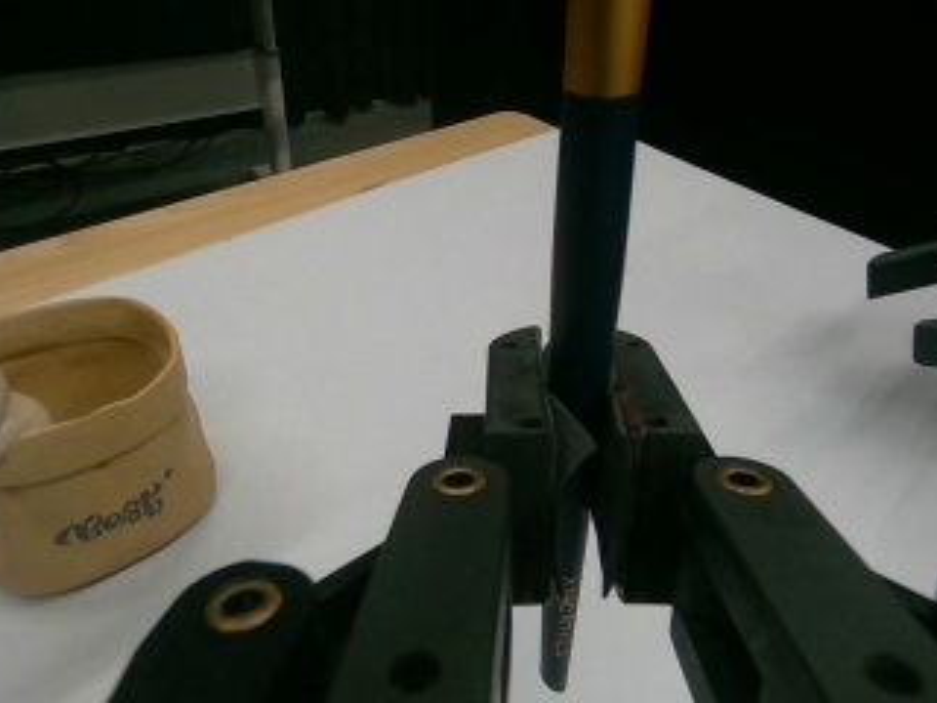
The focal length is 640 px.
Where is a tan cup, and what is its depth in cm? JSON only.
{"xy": [77, 470], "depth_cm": 19.6}
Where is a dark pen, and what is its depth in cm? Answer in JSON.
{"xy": [592, 294], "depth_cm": 8.5}
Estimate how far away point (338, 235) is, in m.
0.430
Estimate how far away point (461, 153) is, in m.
0.607
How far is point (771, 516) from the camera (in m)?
0.066
